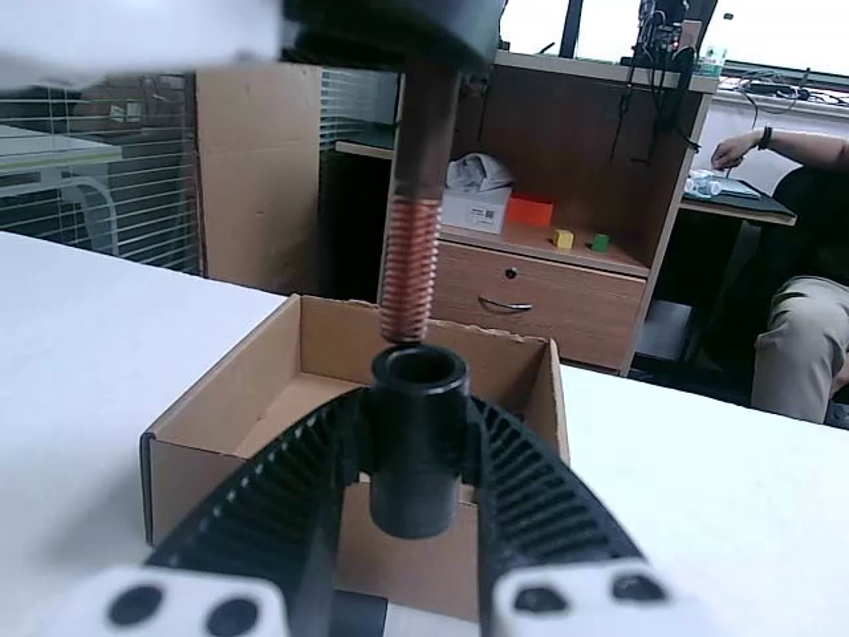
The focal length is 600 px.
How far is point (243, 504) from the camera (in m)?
0.09
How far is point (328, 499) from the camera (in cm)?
9.7
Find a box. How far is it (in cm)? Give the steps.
Location: (475, 211)
Endpoints: (476, 193), (476, 230)
Size in pixels = 230 − 193 = 37 px
Physical size ≈ 6.8 cm
Depth = focal length × physical size / size in pixels = 600 × 6.8 / 37 = 110.3 cm
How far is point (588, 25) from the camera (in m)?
1.36
